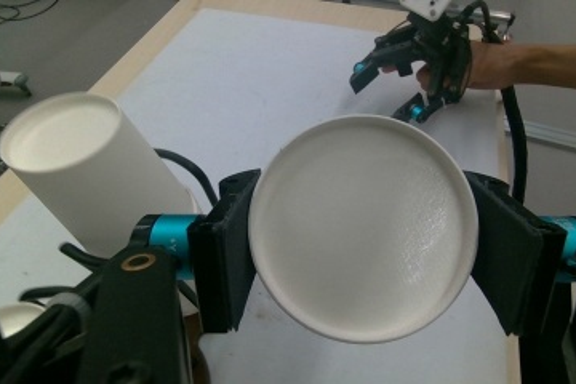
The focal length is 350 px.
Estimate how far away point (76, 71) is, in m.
1.476
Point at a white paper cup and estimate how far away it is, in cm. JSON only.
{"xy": [74, 148], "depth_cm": 16.0}
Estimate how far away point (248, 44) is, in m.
0.547
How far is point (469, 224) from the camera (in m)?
0.091
